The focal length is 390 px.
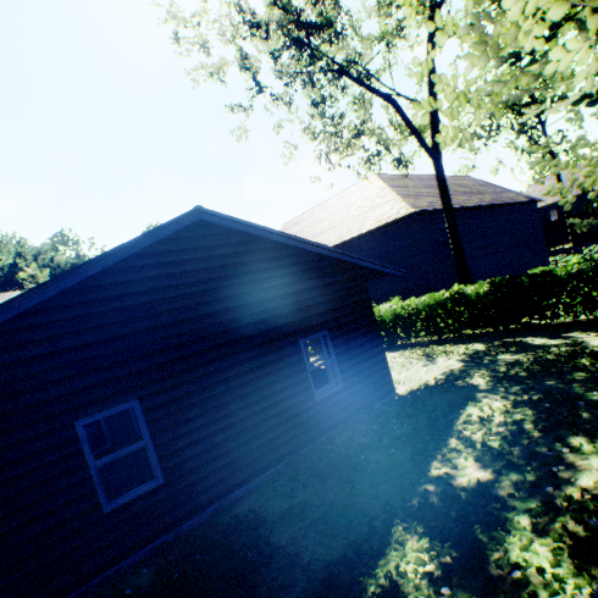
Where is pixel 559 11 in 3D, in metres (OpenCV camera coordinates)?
(0.70, -0.77, 1.12)

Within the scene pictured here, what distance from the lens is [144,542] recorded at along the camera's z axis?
21.1ft

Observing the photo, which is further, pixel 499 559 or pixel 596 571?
pixel 499 559

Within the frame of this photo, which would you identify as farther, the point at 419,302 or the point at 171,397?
the point at 419,302

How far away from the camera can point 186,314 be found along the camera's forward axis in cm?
780

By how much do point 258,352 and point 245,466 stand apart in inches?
96.6

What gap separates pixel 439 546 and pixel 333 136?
19440mm

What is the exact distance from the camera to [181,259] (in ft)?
26.2

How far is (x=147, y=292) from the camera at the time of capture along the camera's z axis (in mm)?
7403

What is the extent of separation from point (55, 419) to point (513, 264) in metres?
30.7

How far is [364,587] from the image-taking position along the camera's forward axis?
3.69m

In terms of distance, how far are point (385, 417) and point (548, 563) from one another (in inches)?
192

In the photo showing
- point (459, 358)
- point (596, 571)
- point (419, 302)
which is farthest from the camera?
point (419, 302)

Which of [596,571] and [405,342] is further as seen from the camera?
[405,342]

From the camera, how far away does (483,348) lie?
1222cm

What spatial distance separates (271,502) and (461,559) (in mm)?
3366

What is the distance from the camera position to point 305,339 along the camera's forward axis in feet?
31.7

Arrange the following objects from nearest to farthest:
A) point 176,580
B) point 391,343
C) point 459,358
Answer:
1. point 176,580
2. point 459,358
3. point 391,343

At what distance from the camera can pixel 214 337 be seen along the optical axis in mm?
8084

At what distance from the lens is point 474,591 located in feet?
10.8

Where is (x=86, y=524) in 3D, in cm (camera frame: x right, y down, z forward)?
(-340, 359, 597)

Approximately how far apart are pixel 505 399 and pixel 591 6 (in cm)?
771

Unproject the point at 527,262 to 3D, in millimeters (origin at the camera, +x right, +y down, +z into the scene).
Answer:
(18149, -2774, 31114)
